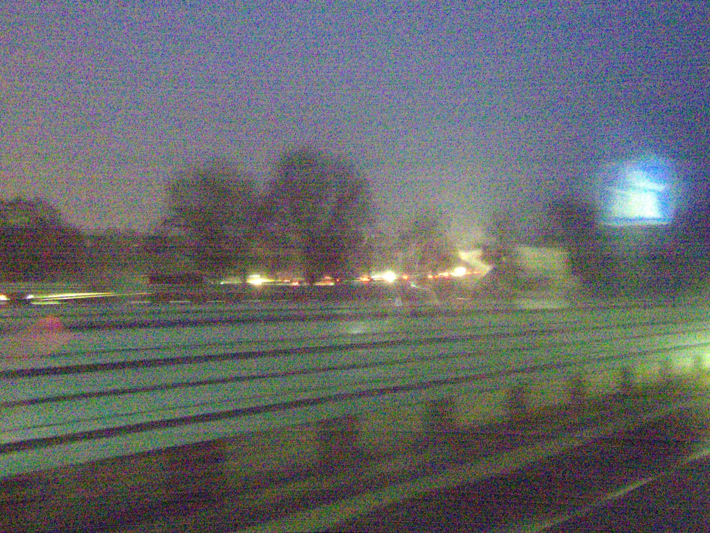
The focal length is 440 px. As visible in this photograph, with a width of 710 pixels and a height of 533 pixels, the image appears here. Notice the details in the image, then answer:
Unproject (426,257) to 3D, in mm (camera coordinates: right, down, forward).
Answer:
(9889, -1157, 62269)

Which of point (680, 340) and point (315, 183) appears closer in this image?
point (680, 340)

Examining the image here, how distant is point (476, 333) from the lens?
368 centimetres

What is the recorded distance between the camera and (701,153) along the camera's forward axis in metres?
5.93

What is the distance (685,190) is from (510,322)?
3.76 m

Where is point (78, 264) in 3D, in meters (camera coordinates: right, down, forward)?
(-8.83, -0.05, 13.45)

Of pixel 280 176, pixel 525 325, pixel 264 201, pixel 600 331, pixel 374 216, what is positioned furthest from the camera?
pixel 374 216

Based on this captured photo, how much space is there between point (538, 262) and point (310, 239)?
27.3 meters

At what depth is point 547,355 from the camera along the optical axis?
427cm

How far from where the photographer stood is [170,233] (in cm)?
2832

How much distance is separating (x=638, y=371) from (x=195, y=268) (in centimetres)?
2499

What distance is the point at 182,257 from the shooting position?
103 feet

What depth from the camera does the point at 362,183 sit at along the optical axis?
34.2m

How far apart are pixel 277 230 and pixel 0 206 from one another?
38.5 m

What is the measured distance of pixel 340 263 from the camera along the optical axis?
33367 mm

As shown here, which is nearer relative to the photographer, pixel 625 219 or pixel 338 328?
pixel 338 328

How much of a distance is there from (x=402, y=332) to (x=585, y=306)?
7.95 feet

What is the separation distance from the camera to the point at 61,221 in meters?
50.7

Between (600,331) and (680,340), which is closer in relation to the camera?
(600,331)

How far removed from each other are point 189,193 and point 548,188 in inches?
1012

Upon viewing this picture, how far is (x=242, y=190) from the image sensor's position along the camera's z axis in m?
29.3

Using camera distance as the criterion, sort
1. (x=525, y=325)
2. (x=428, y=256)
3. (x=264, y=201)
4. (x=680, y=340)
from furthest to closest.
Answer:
(x=428, y=256) → (x=264, y=201) → (x=680, y=340) → (x=525, y=325)

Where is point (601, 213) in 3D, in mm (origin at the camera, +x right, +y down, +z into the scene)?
(3689, -764, 6778)
